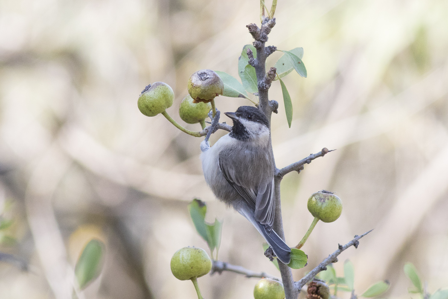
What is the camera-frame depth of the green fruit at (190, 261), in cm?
466.4
